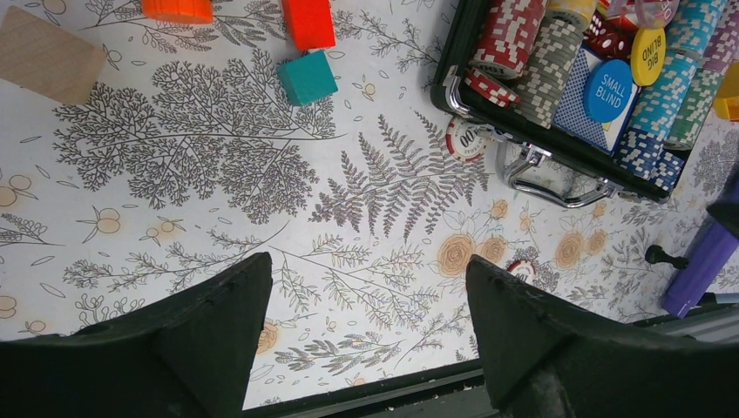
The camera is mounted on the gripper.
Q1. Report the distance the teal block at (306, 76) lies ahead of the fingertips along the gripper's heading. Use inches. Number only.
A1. 4.6

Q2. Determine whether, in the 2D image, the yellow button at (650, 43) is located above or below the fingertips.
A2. above

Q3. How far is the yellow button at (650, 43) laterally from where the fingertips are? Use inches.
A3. right 9.1

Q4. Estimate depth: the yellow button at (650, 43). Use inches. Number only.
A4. 12.0

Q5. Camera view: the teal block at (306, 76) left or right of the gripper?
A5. left

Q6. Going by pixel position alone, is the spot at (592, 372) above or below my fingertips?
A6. below

